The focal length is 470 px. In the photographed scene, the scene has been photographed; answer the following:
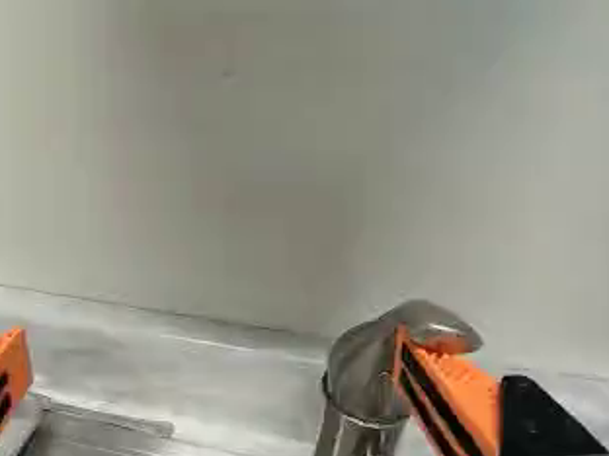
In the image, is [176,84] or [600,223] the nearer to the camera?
[176,84]

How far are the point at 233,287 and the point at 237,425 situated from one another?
128mm

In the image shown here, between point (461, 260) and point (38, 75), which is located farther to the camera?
point (461, 260)

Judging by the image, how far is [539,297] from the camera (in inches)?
13.73

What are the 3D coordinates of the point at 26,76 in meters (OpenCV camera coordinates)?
(-0.186, -0.102, 0.282)

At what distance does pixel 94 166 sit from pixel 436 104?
0.227 meters

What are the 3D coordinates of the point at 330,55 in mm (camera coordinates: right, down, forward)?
(14, -98, 273)

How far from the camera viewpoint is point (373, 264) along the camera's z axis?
343 millimetres

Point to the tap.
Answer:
(358, 447)

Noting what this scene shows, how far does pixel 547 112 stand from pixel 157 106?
226 mm

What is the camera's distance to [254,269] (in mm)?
352

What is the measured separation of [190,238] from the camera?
34.1 cm

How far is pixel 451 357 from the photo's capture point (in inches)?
6.46

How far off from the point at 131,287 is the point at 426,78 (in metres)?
0.265

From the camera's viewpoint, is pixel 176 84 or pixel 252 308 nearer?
pixel 176 84

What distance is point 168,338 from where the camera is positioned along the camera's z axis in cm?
36.6

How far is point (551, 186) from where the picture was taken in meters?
0.307

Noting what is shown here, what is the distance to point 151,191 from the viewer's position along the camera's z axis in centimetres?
32.2
